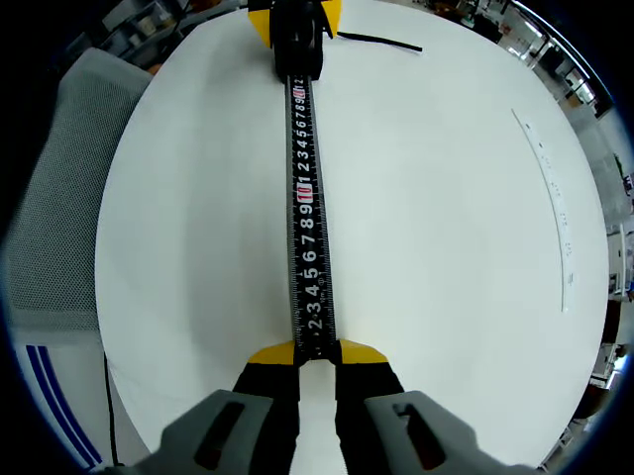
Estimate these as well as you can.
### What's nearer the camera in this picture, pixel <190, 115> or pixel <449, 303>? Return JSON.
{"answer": "pixel <449, 303>"}

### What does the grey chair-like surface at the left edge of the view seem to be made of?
Woven mesh fabric

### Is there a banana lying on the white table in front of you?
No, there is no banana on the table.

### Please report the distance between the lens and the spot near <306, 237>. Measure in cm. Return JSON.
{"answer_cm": 12.3}

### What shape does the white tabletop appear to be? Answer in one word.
Round

